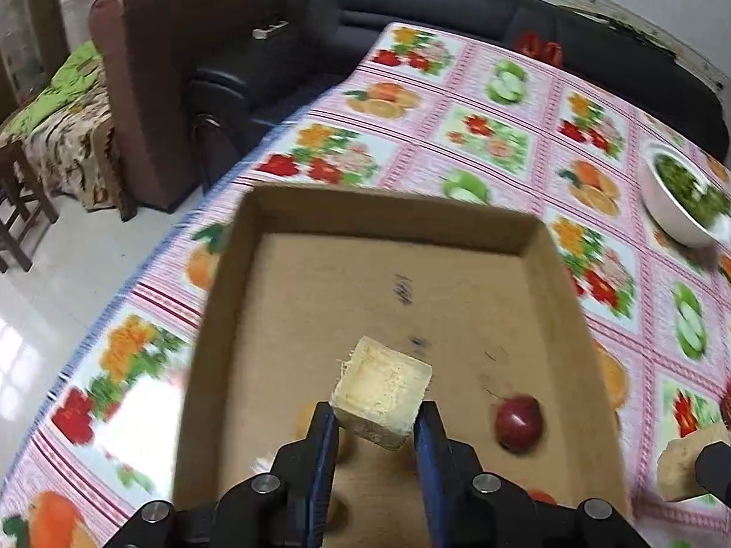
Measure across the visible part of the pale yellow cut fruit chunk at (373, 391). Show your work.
Actual span ~ 2.5 cm
Edge pixels: (339, 376), (417, 411)
Apparent span = sqrt((417 - 339)**2 + (411 - 376)**2) = 85 px
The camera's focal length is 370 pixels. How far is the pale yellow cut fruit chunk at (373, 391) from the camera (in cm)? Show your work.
Distance from the camera = focal length * actual span / apparent span = 370 * 2.5 / 85 = 10.9 cm
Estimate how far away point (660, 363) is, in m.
0.23
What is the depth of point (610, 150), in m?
0.36
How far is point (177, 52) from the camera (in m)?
0.85
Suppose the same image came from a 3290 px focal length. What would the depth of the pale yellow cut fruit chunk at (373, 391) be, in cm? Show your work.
Distance from the camera = focal length * actual span / apparent span = 3290 * 2.5 / 85 = 96.8 cm
